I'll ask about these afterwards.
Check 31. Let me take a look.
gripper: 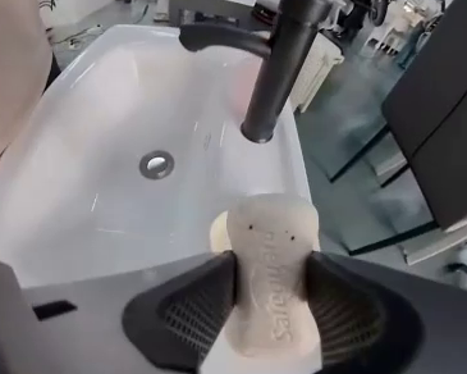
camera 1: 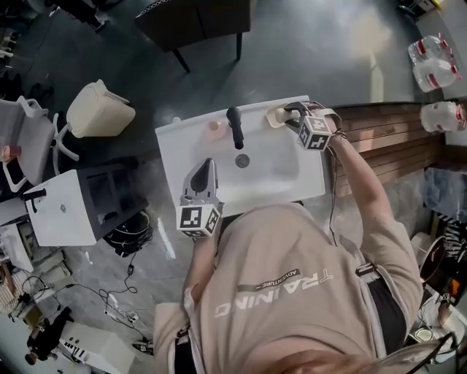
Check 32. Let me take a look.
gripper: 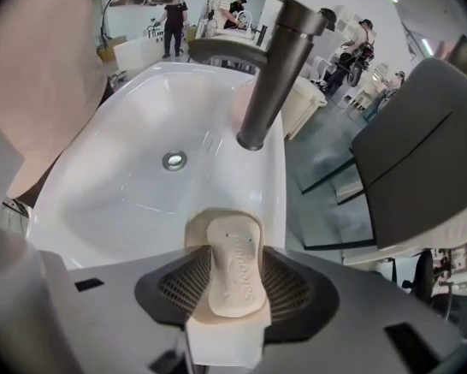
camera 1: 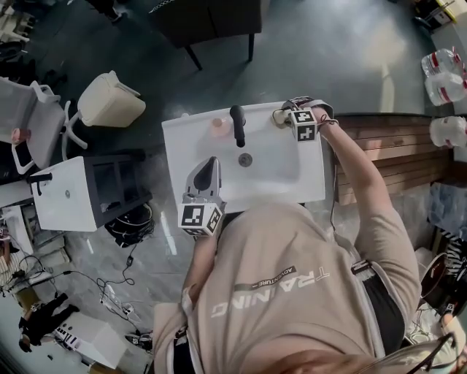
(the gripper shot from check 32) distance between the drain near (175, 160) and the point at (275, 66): 26.5 cm
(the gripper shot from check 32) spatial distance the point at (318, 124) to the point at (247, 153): 149.8 cm
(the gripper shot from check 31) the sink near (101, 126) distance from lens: 30.2 cm
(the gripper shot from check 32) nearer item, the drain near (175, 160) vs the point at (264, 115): The point at (264, 115)
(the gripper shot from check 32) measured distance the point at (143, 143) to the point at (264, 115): 28.4 cm
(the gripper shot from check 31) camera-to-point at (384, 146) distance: 99.1 cm
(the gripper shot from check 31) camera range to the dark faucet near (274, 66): 15.3 cm
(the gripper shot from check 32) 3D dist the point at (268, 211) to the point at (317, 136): 130.2 cm
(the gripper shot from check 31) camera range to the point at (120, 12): 151.5 cm
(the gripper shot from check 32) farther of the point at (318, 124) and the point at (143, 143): The point at (318, 124)
